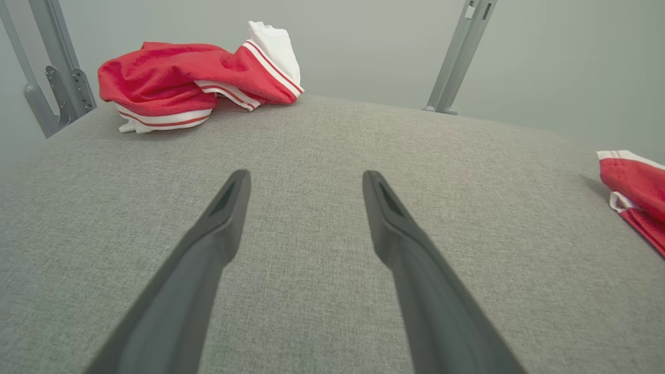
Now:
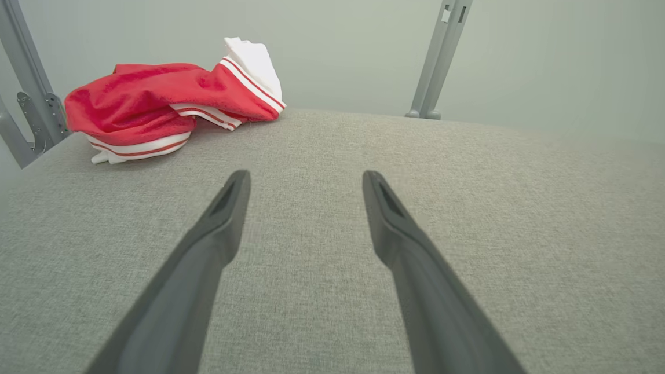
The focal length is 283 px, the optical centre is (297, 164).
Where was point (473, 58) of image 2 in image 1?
[495, 57]
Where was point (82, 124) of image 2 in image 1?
[113, 93]
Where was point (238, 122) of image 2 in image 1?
[257, 103]
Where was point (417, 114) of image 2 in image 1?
[433, 109]
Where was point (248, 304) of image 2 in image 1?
[259, 264]
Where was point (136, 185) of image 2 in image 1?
[160, 154]
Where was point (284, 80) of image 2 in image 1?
[303, 67]
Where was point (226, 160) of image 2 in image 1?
[244, 137]
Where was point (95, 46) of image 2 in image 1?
[122, 24]
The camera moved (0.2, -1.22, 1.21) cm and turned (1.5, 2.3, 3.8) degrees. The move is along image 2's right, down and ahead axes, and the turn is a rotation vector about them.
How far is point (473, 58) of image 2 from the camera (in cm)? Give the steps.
In image 1: (495, 57)
Lens distortion: small
Without the rotation = (495, 57) rotated by (-1.5, -2.3, -3.8) degrees = (470, 56)
Disparity in x = 470 - 473 = -3 px, too small to triangulate
Estimated depth ≈ 64.8 cm
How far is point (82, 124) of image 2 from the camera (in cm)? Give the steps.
In image 1: (113, 93)
Lens distortion: small
Without the rotation = (113, 93) rotated by (-1.5, -2.3, -3.8) degrees = (93, 112)
Disparity in y = 112 - 124 = -12 px
Pixels from centre = 112 - 164 = -52 px
Depth = (focal length × move down - pixels from centre × move ahead) / disparity = (283 × (-1.22) - (-52) × 1.21) / (-12) = (-345.26 - (-62.92)) / (-12) = -282.34 / (-12) = 23.5 cm
